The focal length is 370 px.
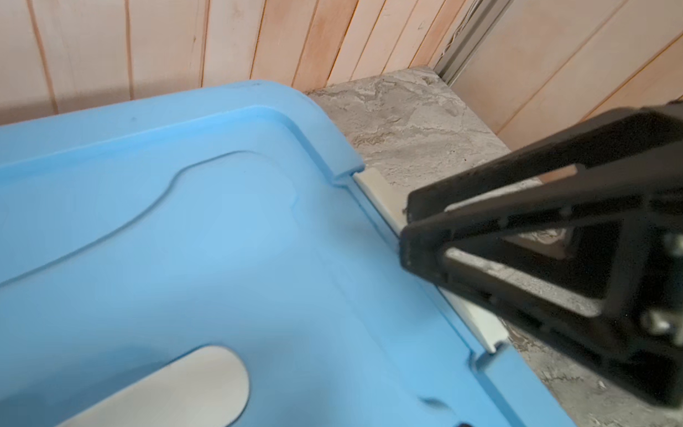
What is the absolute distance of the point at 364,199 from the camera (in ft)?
0.616

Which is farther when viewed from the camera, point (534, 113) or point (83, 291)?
point (534, 113)

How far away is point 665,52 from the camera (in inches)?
22.57

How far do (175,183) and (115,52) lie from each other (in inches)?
9.20

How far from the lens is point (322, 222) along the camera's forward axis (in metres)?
0.170

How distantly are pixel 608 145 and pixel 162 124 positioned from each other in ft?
0.557

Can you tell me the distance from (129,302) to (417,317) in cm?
11.6

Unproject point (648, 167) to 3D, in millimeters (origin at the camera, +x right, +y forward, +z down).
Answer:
(75, 113, -10)

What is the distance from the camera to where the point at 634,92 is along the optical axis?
60.3 centimetres

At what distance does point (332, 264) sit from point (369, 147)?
14.50 inches

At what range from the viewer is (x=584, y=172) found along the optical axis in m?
0.123

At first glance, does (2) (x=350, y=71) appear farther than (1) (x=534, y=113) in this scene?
No

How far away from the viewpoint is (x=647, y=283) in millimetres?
118

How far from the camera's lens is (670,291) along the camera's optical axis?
0.116m

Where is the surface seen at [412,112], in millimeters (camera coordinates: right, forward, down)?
(98, 602, -140)

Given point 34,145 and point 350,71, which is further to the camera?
point 350,71

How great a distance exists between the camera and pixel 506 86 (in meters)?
0.697

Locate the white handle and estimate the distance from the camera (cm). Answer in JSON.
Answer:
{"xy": [168, 405], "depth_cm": 10.0}
